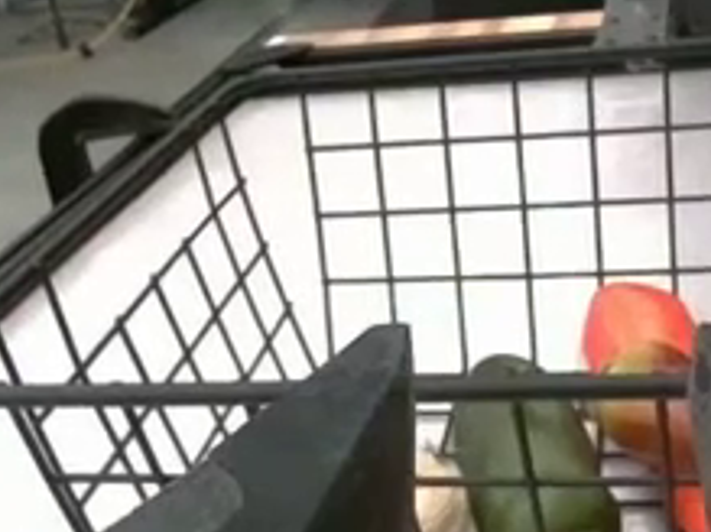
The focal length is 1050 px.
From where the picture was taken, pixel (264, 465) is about 76 millimetres away.
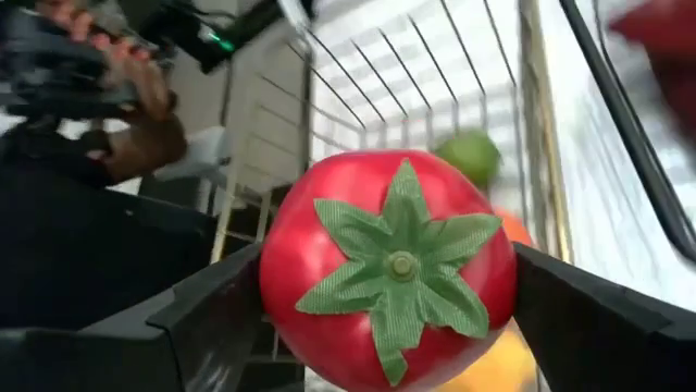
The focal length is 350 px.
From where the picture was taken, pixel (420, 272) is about 80 millimetres away.
